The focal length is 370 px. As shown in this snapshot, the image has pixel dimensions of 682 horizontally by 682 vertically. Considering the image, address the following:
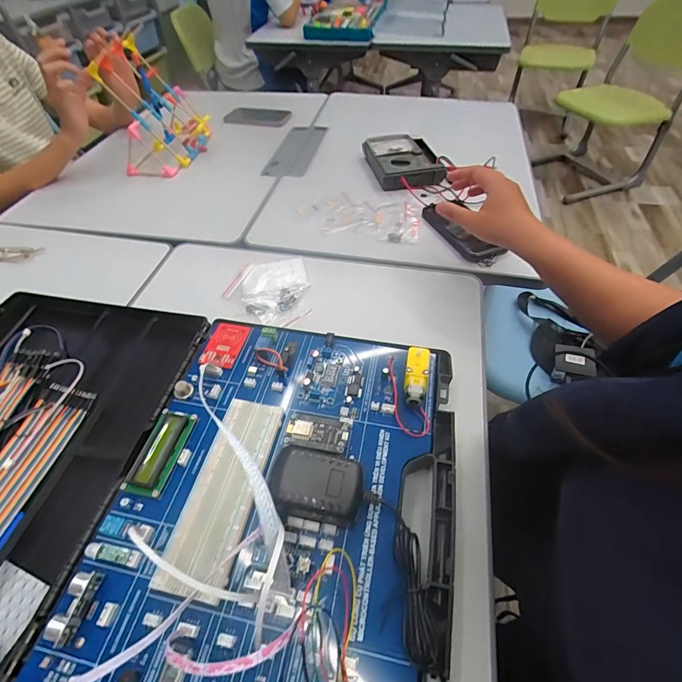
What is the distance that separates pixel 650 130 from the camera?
4.924ft

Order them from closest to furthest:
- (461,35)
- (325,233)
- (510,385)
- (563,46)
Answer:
(325,233), (510,385), (461,35), (563,46)

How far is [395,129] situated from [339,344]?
0.937 m

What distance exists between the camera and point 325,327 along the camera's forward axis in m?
0.505

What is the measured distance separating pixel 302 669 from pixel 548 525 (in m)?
0.322

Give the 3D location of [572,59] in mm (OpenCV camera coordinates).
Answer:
(936, -1136, 1491)

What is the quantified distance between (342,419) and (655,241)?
1579 mm

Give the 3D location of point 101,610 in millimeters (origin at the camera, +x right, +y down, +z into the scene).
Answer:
(-180, 202, 277)

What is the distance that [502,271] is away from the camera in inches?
21.24

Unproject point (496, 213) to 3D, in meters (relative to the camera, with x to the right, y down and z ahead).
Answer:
(0.175, -0.143, 0.416)

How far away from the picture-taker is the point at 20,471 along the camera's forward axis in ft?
1.196

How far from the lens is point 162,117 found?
76.5 centimetres

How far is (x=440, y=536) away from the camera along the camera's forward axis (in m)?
0.312

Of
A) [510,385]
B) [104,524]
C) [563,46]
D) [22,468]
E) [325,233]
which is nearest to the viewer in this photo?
[104,524]

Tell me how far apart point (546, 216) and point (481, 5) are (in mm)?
710

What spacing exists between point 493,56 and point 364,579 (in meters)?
1.372

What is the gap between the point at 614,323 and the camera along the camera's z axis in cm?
41.7

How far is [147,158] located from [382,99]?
603 mm

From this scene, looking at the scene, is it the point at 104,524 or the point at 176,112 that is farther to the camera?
the point at 176,112

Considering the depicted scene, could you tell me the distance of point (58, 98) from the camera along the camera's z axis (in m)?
0.637

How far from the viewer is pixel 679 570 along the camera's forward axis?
0.627 feet

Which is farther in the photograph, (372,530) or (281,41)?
(281,41)
